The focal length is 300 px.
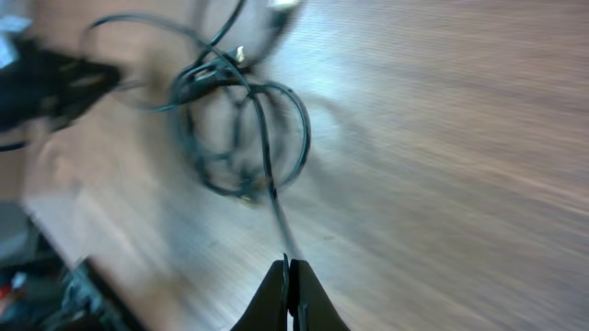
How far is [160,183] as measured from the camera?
39.2 centimetres

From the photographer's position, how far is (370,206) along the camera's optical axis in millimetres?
231

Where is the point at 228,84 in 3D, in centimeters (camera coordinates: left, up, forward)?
(6.6, 8.4, 31.2)

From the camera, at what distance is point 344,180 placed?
0.24 metres

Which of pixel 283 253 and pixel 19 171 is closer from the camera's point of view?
pixel 283 253

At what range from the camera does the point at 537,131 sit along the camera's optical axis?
6.78 inches

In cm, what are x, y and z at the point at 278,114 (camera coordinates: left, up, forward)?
(1.2, 4.7, 27.9)

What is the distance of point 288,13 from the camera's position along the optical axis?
0.881 ft

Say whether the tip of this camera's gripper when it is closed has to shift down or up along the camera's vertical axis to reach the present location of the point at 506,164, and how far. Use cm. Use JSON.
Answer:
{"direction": "up", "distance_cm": 3.5}

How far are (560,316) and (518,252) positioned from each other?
39mm

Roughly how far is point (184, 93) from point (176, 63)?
0.04m

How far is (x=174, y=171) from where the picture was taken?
0.37 metres

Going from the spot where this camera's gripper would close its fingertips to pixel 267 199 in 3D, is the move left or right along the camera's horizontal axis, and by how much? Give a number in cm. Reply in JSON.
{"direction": "left", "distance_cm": 2.3}

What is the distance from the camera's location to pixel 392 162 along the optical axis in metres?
0.22

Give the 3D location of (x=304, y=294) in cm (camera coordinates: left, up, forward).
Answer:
(-0.3, -3.0, 6.9)

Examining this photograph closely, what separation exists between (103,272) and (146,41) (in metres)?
0.38

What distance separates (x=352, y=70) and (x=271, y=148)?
101mm

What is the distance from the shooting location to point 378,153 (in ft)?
0.74

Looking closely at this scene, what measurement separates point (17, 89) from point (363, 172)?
342 millimetres

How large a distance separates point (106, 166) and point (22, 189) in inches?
17.87

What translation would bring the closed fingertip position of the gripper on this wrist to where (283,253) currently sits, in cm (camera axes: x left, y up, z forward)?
(0.7, -4.8, 18.6)

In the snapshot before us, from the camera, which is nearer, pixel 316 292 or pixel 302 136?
pixel 316 292

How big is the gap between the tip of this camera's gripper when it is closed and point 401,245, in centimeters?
15.0

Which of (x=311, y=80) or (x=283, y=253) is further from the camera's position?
(x=283, y=253)

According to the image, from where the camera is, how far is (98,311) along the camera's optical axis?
1.484 feet

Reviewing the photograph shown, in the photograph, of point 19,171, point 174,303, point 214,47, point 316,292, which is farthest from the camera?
point 19,171

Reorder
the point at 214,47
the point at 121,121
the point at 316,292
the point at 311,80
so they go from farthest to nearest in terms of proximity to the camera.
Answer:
1. the point at 121,121
2. the point at 214,47
3. the point at 311,80
4. the point at 316,292
